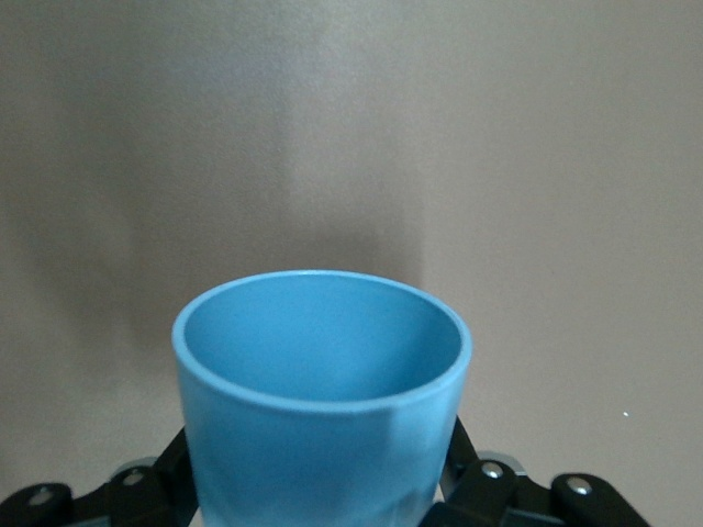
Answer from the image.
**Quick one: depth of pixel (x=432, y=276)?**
About 7.2 inches

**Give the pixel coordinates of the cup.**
(x=319, y=407)

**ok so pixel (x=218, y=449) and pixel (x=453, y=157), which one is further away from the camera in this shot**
Pixel (x=453, y=157)

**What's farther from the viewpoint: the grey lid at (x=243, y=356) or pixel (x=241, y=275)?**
Not visible

